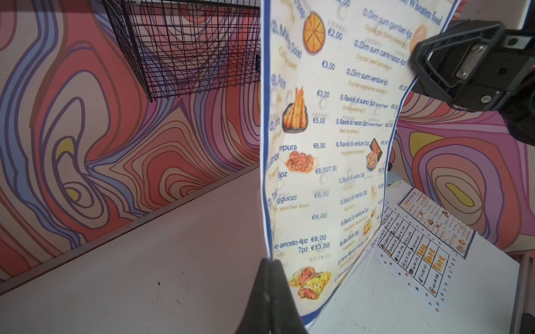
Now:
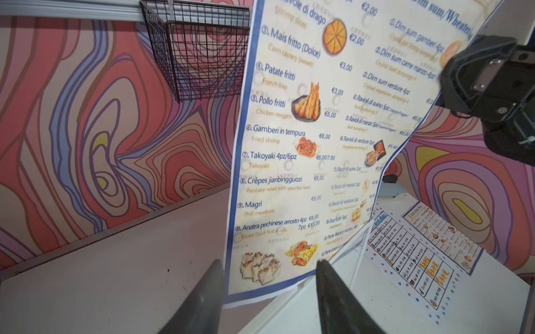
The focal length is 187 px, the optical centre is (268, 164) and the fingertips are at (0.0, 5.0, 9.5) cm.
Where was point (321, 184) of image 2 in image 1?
[327, 200]
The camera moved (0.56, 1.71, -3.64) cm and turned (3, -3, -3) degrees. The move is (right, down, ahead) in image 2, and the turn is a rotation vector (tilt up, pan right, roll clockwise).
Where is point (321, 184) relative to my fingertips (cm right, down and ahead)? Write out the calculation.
Same point in image 1: (327, 200)
Lens distortion: small
Without the rotation = (327, 200) rotated by (-3, 3, 3) degrees = (336, 214)
Shift in y = 214 - 184 = 30 px
Pixels from centre = 214 - 164 = 50 px
Depth = (focal length * move down - pixels from centre * move ahead) / shift = (187 * 1.71 - 50 * (-3.64)) / 30 = (319.77 - (-182)) / 30 = 501.77 / 30 = 16.7 cm
Right of the camera ≈ 4.7 cm
Down from the camera ≈ 1.6 cm
From the fingertips = (right, down, depth) - fingertips = (4.7, 1.6, 16.7) - (0.0, 5.0, 9.5) = (4.7, -3.4, 7.2) cm
Between the fingers? no
